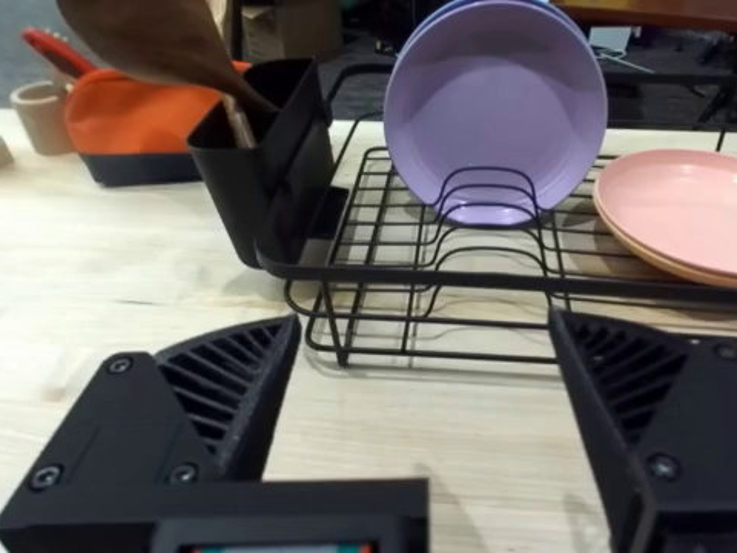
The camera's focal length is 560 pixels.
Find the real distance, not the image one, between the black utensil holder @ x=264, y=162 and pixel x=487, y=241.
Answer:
20.4 cm
